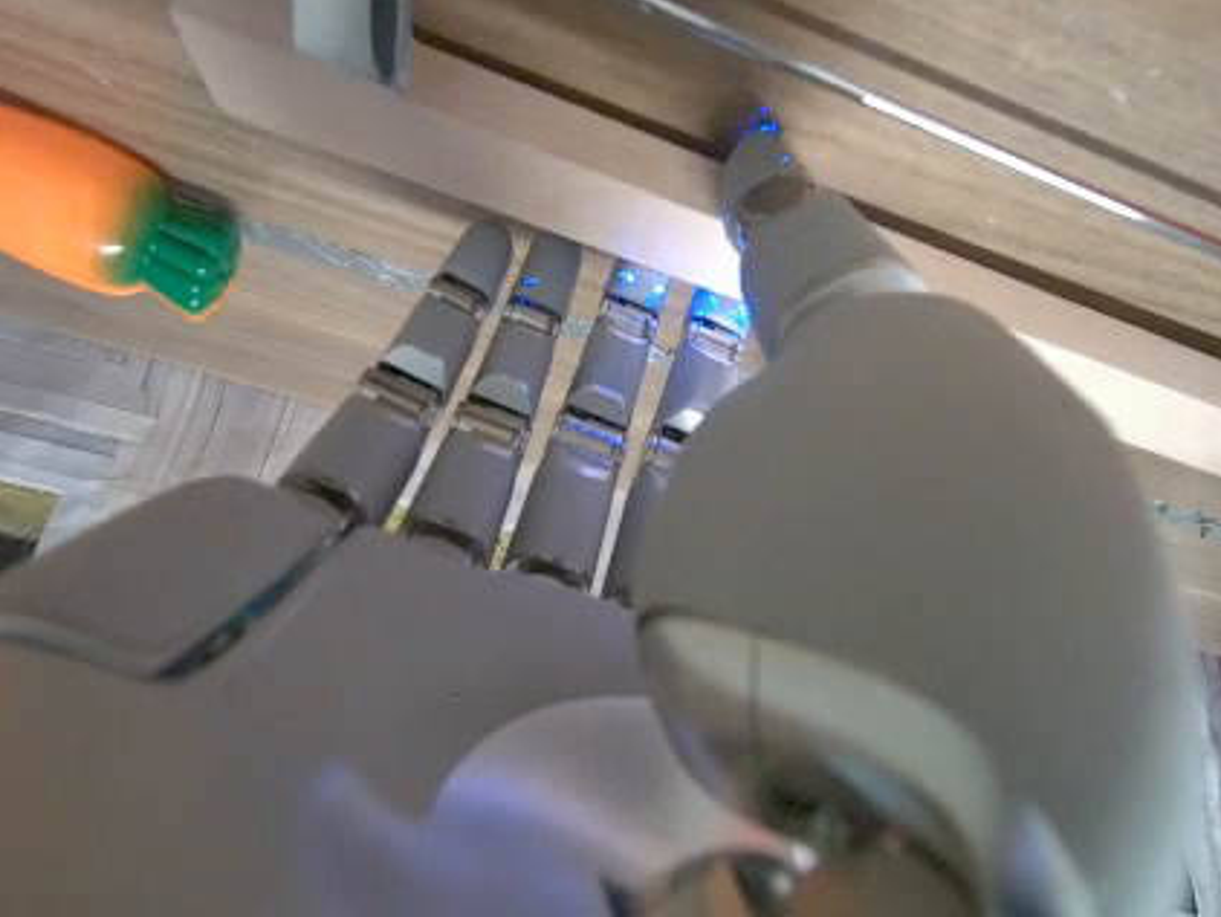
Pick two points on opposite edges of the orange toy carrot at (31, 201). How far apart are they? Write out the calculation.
Real size ≈ 3.7 cm
Edge pixels: (6, 252), (68, 128)
Size in the image = √((68 − 6)² + (252 − 128)²) = 139 px
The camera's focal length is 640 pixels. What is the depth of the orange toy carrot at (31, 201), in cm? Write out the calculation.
Depth = focal length × real size ÷ size in the image = 640 × 3.7 ÷ 139 = 17.0 cm
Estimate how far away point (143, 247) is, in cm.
19.0
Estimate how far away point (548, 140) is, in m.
0.12
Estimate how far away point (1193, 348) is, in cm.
16.2
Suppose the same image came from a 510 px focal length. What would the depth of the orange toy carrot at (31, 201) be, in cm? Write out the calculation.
Depth = focal length × real size ÷ size in the image = 510 × 3.7 ÷ 139 = 13.6 cm
